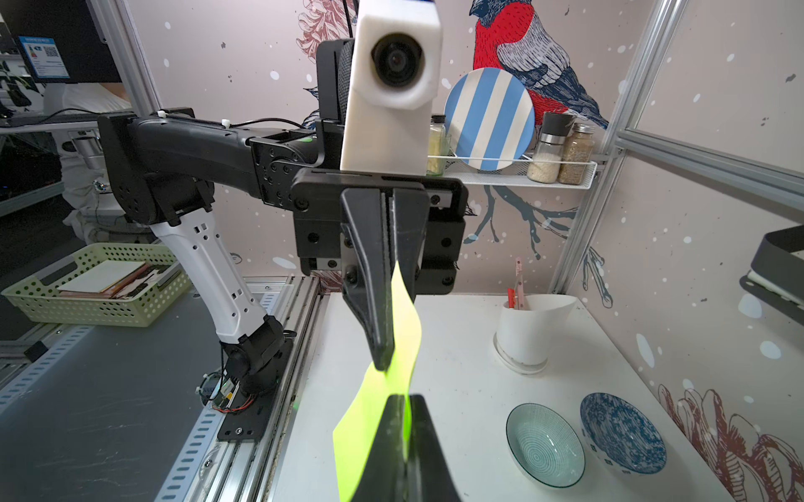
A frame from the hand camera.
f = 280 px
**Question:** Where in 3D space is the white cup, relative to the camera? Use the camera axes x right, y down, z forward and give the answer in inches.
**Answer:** (9.3, 6.1, 21.4)

